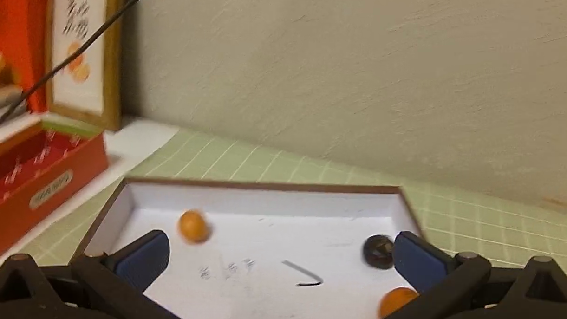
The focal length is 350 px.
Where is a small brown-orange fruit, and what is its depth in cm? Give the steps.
Pixel: (192, 225)
Endpoints: (185, 211), (200, 242)
Size in pixels = √((200 - 185)² + (242 - 211)²) = 34 px
True size ≈ 3.5 cm
Depth = focal length · true size / size in pixels = 350 · 3.5 / 34 = 36.0 cm
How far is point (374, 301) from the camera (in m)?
0.291
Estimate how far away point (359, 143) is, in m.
0.517
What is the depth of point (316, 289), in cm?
30.3
